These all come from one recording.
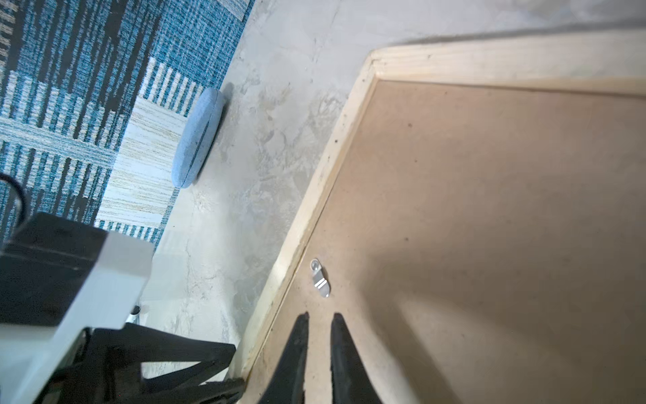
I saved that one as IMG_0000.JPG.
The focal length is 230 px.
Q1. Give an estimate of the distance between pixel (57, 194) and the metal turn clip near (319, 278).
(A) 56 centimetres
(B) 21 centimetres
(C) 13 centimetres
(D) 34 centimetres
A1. (A)

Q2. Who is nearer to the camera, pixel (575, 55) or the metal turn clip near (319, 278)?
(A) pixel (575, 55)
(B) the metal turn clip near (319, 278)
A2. (A)

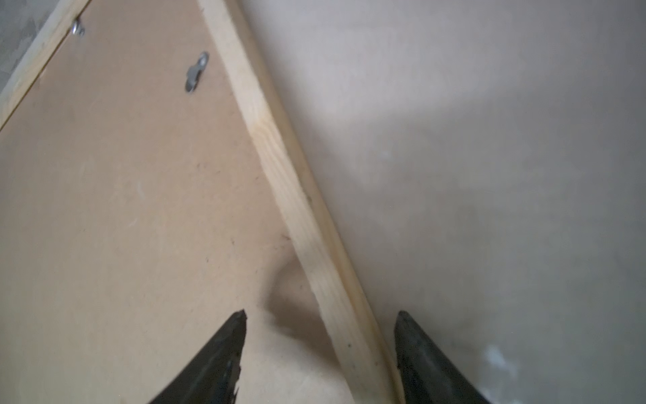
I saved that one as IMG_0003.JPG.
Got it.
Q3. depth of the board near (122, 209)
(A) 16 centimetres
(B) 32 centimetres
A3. (A)

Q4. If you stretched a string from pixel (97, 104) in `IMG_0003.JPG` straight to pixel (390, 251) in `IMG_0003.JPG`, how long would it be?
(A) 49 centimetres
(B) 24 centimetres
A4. (B)

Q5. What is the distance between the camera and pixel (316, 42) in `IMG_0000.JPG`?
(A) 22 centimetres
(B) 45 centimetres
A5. (A)

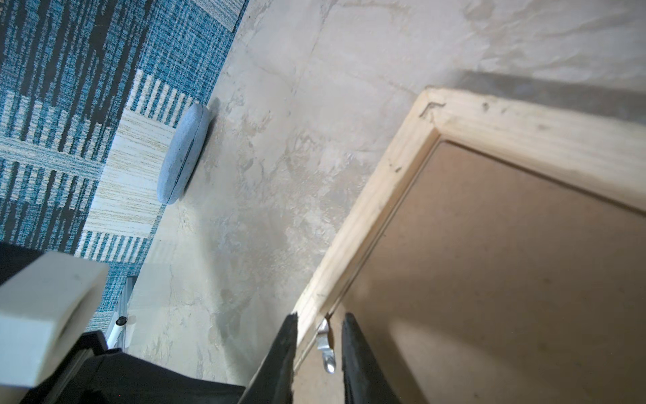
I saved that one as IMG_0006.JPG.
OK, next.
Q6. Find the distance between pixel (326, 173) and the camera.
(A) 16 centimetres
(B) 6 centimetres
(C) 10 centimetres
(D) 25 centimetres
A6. (A)

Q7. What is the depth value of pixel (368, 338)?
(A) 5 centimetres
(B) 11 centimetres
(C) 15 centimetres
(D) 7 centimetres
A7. (B)

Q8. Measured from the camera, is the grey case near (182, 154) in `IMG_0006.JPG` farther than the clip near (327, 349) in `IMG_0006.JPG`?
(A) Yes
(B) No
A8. (A)

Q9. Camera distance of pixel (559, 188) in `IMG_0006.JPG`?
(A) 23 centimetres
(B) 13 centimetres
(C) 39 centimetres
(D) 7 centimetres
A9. (D)

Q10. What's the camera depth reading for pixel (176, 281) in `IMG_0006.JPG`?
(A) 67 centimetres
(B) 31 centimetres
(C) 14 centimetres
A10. (B)

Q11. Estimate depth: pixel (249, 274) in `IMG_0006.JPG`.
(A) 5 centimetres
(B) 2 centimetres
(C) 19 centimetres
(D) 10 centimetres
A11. (C)

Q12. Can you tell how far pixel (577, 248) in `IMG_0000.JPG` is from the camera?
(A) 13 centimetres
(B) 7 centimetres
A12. (B)

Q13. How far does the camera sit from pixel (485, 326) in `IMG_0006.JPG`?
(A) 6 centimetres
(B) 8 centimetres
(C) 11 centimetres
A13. (B)

